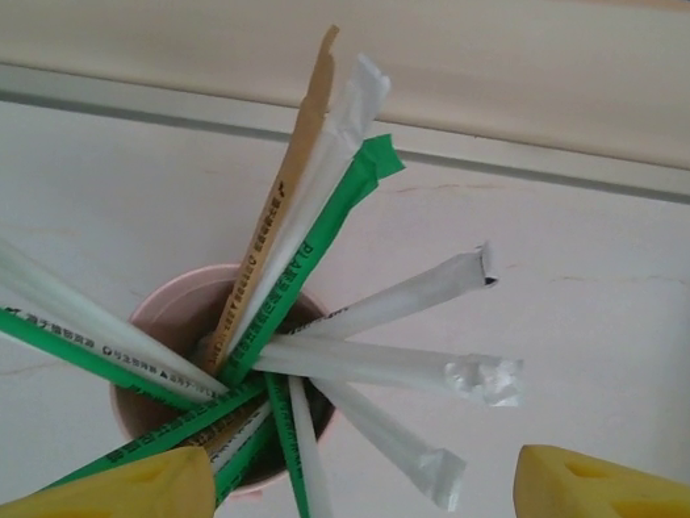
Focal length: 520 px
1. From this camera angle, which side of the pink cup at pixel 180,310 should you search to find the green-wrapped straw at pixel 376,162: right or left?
Right.
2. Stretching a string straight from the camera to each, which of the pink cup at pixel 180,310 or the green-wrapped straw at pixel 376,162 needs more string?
The pink cup.
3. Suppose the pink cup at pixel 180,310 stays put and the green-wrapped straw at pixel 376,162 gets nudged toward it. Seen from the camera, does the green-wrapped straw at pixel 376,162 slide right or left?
Left.
